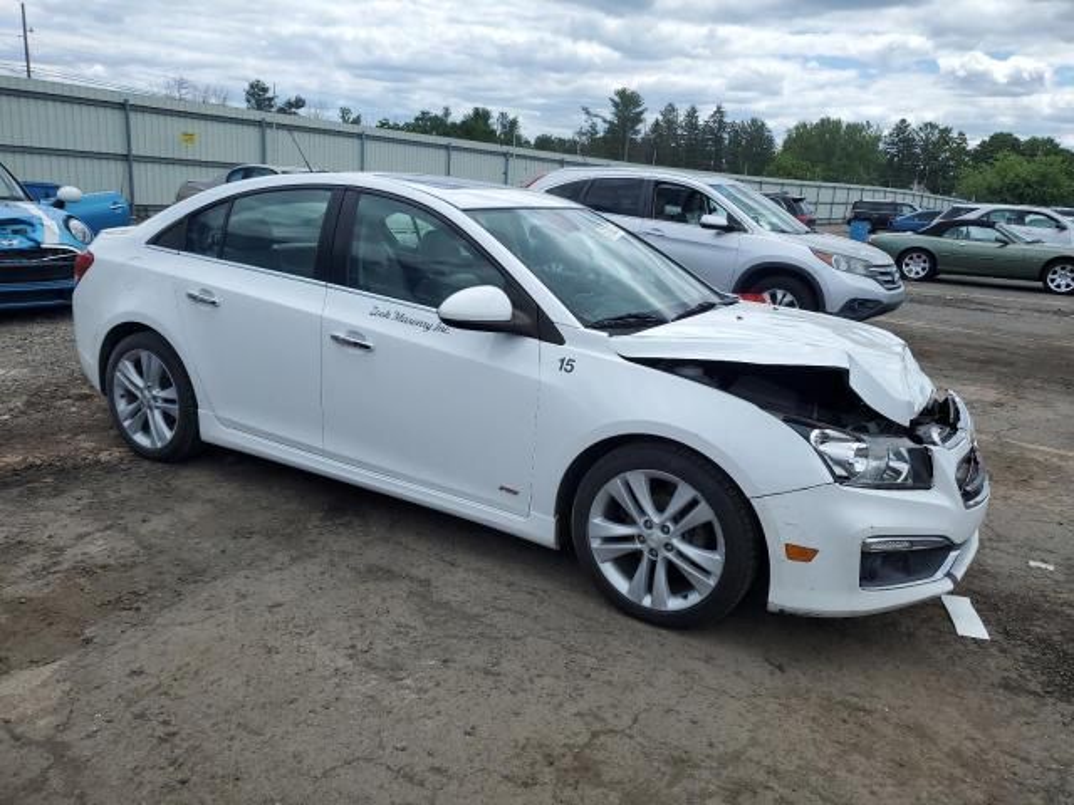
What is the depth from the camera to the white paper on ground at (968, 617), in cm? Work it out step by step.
Edge pixels: (941, 596), (989, 639)
Actual span across the line of sight: about 27.2 cm
Apparent span = sqrt((989 - 941)^2 + (639 - 596)^2) = 64 px
Focal length: about 920 px
Depth = focal length * actual span / apparent span = 920 * 27.2 / 64 = 391.0 cm
